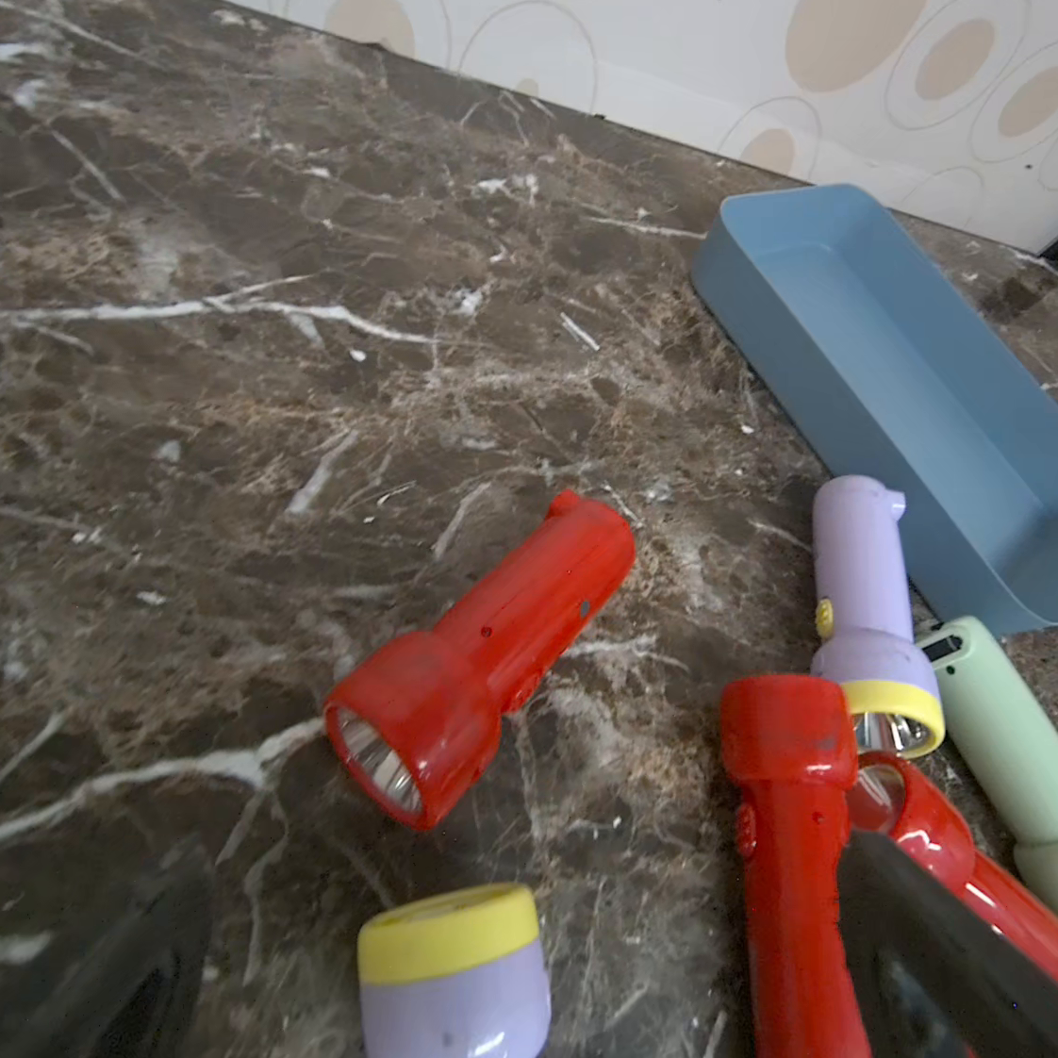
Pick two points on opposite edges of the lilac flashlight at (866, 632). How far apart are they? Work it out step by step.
Physical size ≈ 12.0 cm
Endpoints: (839, 477), (887, 751)
Size in pixels = sqrt((887 - 839)^2 + (751 - 477)^2) = 278 px
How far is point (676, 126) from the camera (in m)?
0.507
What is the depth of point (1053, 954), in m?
0.218
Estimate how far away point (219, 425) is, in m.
0.230
